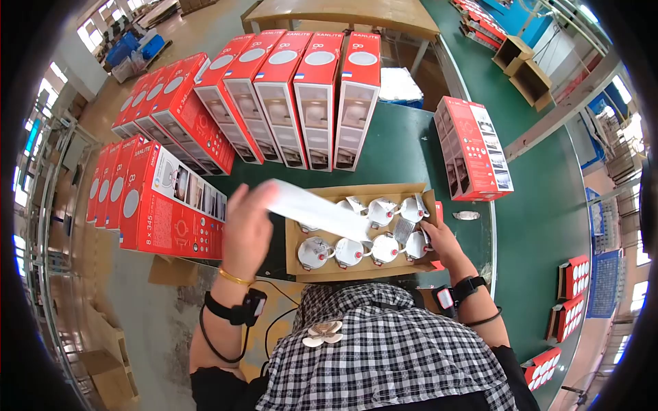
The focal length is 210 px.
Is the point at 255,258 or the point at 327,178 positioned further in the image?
the point at 327,178

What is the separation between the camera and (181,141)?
36.2cm

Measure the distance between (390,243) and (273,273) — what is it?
0.301m

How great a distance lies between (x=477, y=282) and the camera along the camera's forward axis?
0.312 meters

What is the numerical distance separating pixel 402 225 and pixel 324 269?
194mm

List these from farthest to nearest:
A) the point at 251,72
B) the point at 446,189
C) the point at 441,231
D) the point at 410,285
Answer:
the point at 446,189, the point at 410,285, the point at 441,231, the point at 251,72

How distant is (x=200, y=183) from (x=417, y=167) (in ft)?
1.925

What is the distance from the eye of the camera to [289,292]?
3.938 feet

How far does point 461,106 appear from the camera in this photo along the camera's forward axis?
0.525m

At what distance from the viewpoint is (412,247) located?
17.32 inches

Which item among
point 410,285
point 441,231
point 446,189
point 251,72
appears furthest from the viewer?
point 446,189

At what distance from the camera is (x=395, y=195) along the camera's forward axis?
19.08 inches

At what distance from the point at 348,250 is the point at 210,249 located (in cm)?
32.0

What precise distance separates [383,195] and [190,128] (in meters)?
0.461

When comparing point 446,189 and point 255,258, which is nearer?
point 255,258

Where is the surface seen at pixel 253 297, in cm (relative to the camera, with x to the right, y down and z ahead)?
(-13.9, 15.3, 31.0)

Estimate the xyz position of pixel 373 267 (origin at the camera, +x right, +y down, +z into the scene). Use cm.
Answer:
(8.2, 13.6, 44.4)

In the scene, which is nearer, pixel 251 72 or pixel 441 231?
pixel 251 72

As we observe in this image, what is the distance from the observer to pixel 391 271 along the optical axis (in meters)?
0.446

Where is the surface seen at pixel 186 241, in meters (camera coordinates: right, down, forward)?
(-0.291, 0.068, 0.329)

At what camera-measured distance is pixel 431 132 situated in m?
0.638

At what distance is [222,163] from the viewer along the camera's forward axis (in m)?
0.515

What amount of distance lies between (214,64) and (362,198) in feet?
1.422
